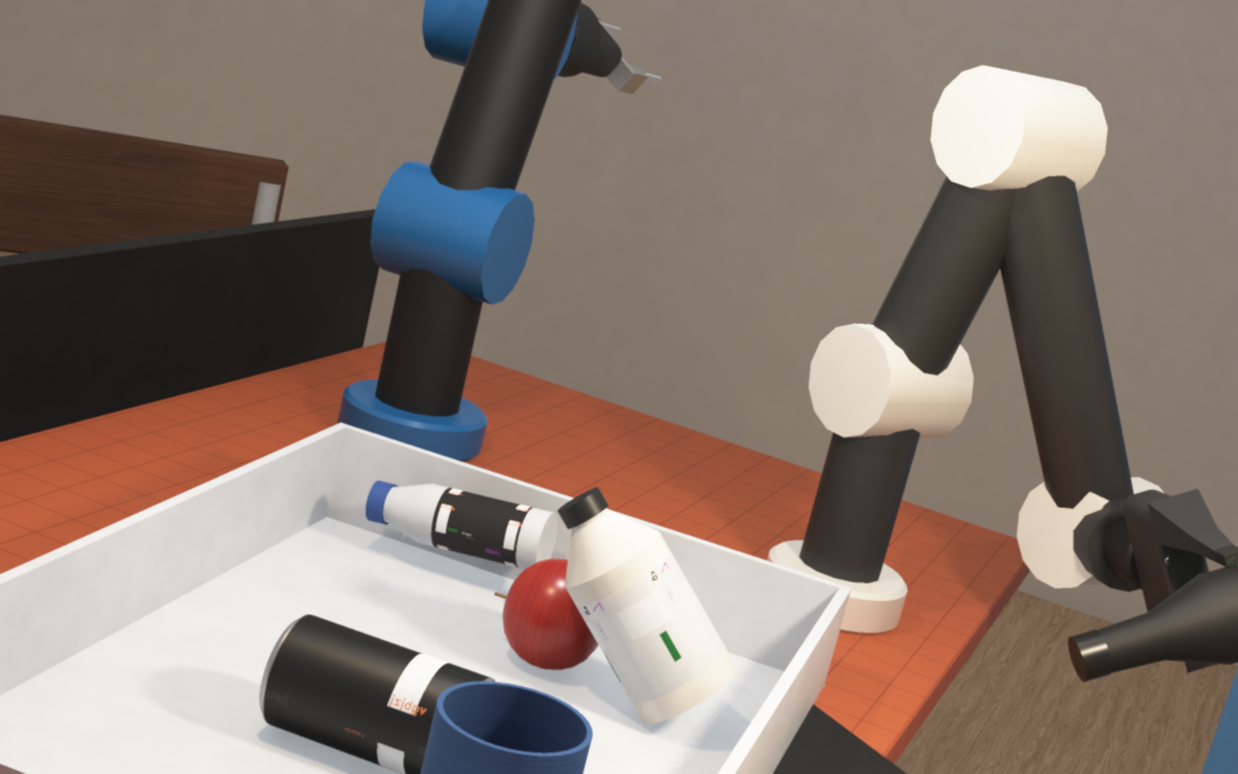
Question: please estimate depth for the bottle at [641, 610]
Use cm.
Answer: about 116.5 cm

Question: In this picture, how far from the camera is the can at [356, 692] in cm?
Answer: about 103.6 cm

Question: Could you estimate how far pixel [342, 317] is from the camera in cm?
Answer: about 200.8 cm

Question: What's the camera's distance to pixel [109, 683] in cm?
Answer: about 108.4 cm

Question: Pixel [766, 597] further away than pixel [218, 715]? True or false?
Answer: true

